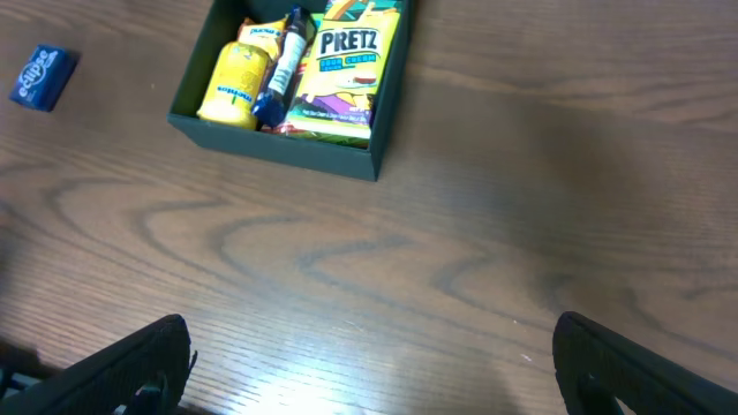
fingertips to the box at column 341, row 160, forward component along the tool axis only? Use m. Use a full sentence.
The fingertips would draw level with the box at column 341, row 160 after a forward move of 0.267 metres.
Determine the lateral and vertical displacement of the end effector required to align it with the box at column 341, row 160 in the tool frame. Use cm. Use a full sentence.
To center the box at column 341, row 160 on the tool axis, the gripper moves 2.4 centimetres to the left and 3.7 centimetres down.
